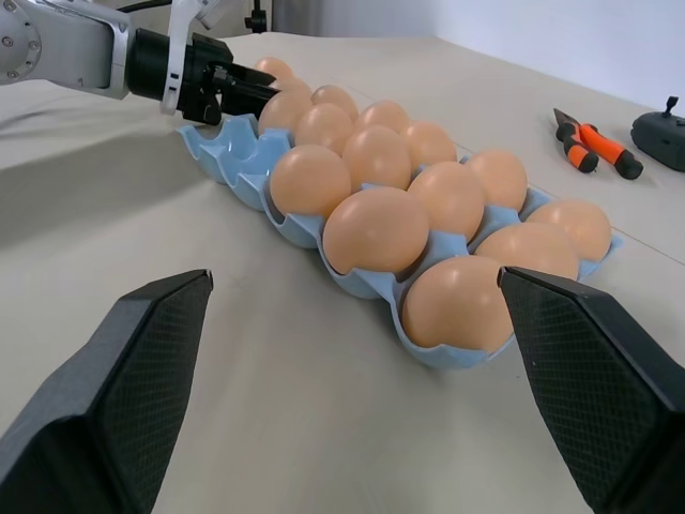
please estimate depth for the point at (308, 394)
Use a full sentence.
In this image, the depth of the point at (308, 394) is roughly 164 mm.
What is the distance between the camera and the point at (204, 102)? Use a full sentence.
The z-distance from the camera to the point at (204, 102) is 323 mm.
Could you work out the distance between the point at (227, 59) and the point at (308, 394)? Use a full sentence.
A straight line from the point at (227, 59) to the point at (308, 394) would be 266 mm long.
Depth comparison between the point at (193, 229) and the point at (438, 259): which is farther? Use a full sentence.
Between the point at (193, 229) and the point at (438, 259), the one lying at greater depth is the point at (193, 229).
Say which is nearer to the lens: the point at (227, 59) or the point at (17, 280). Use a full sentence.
Comparing the point at (227, 59) with the point at (17, 280), the nearer to the camera is the point at (17, 280).
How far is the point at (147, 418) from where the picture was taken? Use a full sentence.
The camera sees the point at (147, 418) at a depth of 67 mm.
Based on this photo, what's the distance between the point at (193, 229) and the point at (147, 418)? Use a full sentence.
The vector from the point at (193, 229) to the point at (147, 418) has a length of 189 mm.
